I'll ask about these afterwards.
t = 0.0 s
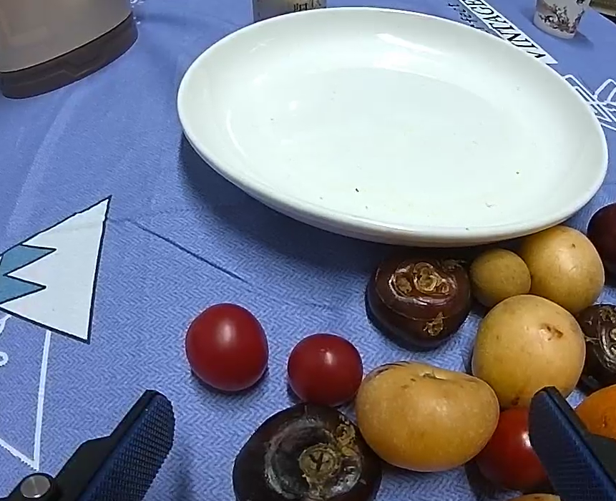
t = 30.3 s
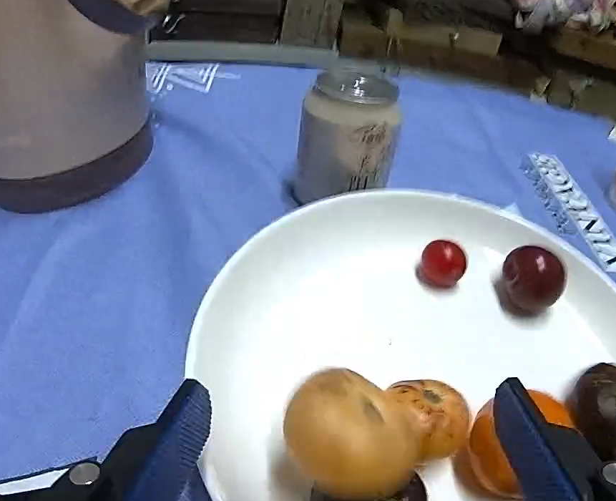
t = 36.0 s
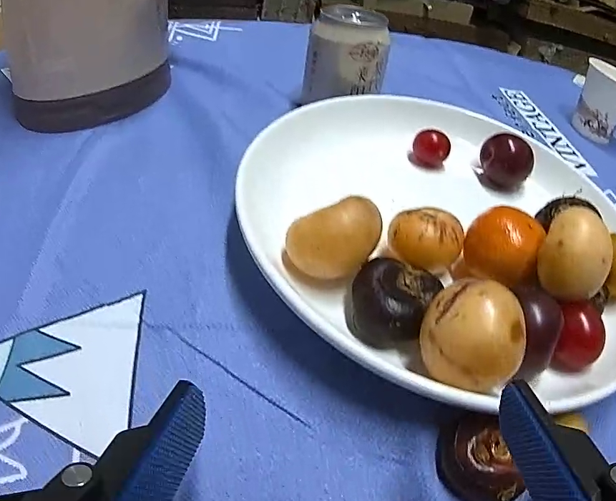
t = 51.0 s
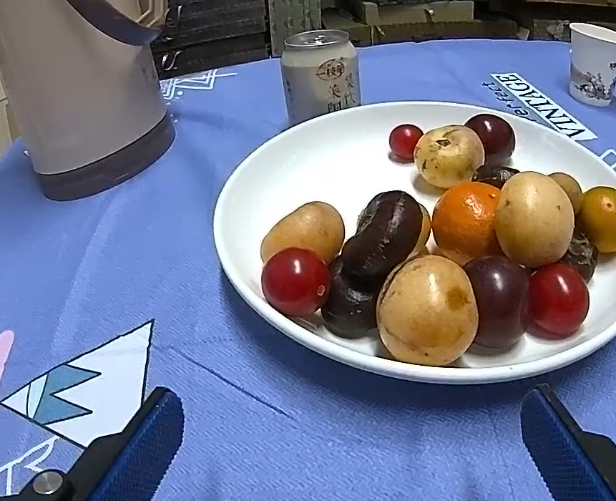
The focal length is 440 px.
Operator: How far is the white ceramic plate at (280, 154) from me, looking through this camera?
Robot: 12.0 in
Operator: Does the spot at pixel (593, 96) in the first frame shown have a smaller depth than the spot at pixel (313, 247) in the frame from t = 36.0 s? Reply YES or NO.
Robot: NO
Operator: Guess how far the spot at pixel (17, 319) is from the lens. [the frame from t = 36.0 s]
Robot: 7.4 in
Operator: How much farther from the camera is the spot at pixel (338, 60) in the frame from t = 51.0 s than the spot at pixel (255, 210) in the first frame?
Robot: 4.1 in
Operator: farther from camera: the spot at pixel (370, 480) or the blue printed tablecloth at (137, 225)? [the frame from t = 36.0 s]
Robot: the blue printed tablecloth at (137, 225)
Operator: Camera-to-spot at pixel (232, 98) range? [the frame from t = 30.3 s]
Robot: 16.3 in
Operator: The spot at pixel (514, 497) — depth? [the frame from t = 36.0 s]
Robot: 5.5 in
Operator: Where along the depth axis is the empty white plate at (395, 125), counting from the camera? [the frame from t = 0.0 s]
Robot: 10.2 in
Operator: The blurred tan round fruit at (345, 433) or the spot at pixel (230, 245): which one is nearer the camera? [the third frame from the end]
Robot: the blurred tan round fruit at (345, 433)
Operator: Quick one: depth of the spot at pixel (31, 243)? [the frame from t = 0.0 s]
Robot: 8.4 in
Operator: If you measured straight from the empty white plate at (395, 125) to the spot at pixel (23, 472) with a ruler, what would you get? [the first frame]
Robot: 10.6 in
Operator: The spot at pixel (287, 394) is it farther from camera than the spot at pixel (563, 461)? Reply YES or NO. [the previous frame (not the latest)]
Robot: YES
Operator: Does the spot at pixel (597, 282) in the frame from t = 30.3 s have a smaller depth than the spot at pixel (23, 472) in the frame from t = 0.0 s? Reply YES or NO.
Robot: NO
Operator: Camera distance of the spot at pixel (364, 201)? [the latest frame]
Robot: 11.3 in
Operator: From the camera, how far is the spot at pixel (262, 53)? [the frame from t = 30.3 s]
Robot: 46.4 in
